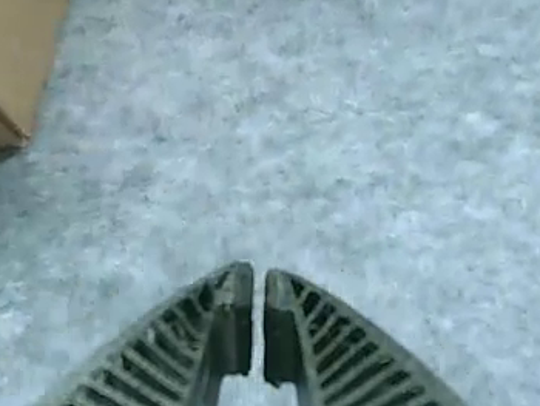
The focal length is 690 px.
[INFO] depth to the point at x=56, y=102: 22.3 centimeters
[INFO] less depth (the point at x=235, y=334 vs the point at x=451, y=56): the point at x=235, y=334
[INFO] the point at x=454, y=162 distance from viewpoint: 18.8 centimeters
